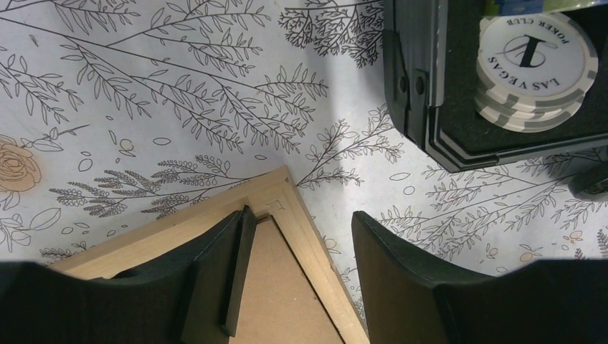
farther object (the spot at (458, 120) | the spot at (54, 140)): spot at (54, 140)
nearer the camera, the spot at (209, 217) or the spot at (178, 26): spot at (178, 26)
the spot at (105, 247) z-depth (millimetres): 164
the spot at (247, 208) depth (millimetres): 150
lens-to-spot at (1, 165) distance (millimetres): 143
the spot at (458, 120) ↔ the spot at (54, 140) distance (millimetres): 171
